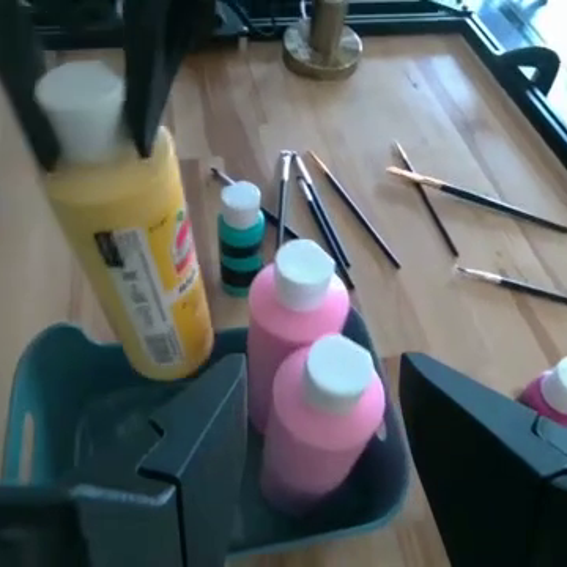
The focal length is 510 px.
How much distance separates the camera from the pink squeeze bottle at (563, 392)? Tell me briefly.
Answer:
11.0 in from the camera.
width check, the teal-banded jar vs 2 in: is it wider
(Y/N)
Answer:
N
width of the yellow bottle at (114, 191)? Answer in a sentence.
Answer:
My estimate is 1.7 in.
